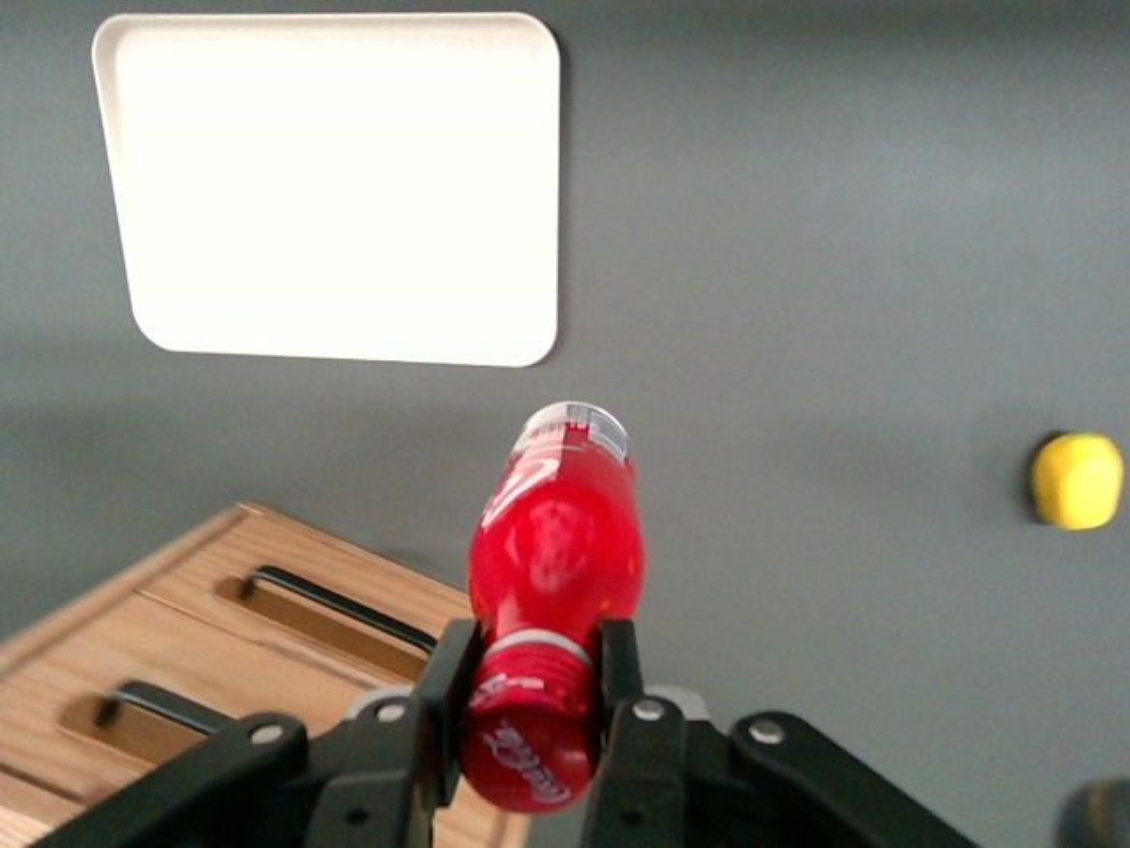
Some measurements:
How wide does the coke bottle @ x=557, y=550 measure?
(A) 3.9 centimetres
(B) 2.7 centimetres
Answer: A
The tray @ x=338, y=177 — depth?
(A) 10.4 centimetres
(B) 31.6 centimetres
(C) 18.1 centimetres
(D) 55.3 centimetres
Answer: D
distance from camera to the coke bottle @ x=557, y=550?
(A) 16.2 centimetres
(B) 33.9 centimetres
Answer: A
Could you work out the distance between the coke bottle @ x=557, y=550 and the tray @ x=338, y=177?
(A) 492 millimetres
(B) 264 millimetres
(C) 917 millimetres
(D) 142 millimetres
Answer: A
